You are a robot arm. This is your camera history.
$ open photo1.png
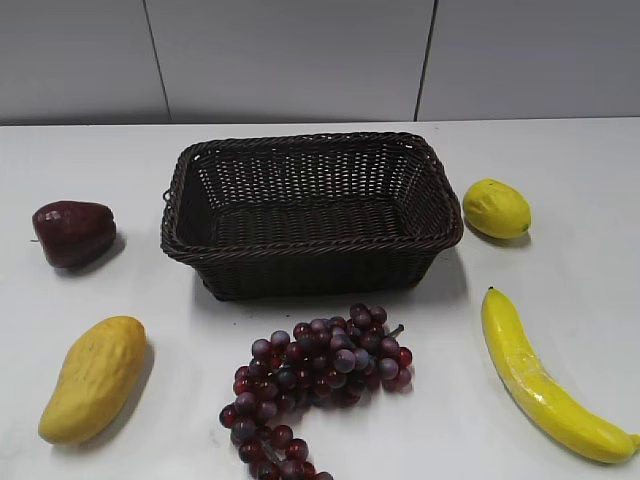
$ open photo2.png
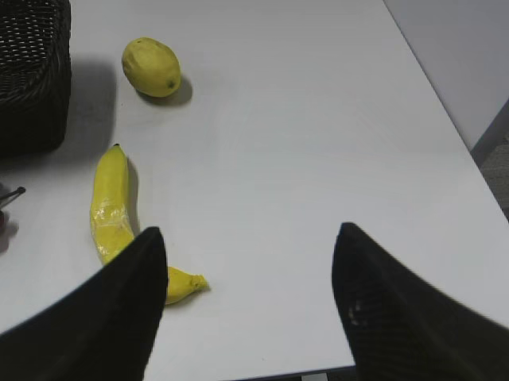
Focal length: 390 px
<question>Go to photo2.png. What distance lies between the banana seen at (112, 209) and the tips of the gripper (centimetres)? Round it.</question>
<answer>Approx. 27 cm.</answer>
